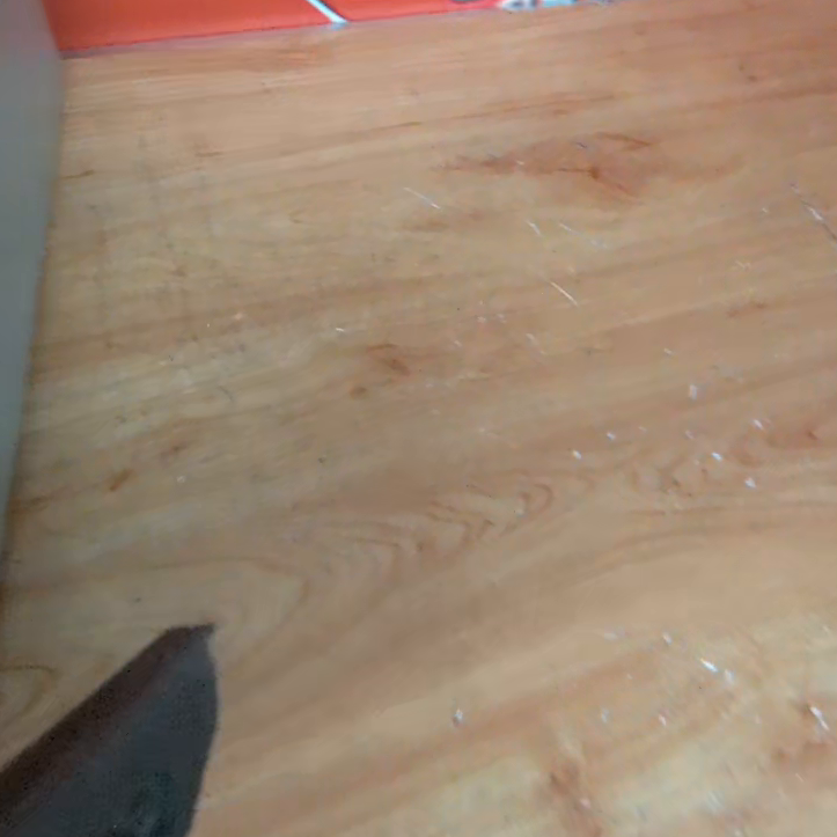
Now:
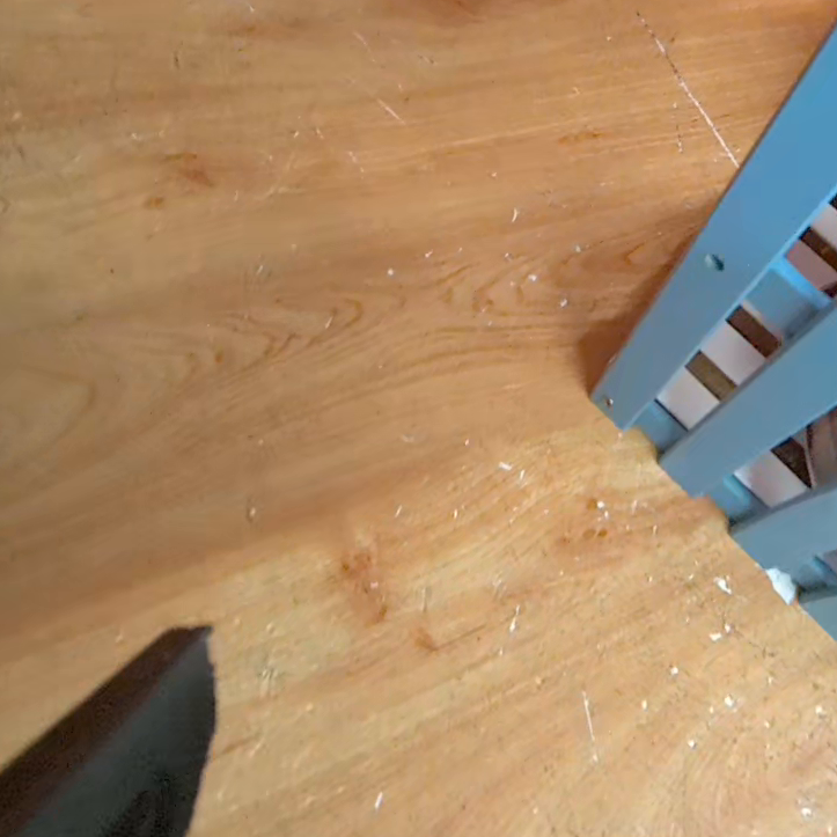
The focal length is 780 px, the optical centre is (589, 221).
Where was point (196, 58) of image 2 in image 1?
[389, 254]
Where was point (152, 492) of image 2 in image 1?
[363, 691]
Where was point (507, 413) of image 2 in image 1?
[706, 605]
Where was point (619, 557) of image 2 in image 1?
out of view
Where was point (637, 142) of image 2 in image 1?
[805, 312]
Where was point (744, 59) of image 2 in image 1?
out of view
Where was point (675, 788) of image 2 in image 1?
out of view
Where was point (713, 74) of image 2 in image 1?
out of view
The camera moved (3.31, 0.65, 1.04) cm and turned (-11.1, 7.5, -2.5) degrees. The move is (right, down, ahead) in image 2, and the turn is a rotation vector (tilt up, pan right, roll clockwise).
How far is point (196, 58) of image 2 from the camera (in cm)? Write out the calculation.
In image 1: (389, 254)
Lens distortion: small, but non-square pixels can throw off triangulation
Estimated depth ~ 36.9 cm
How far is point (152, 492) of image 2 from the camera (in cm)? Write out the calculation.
In image 1: (363, 691)
Lens distortion: small, but non-square pixels can throw off triangulation
Estimated depth ~ 28.0 cm
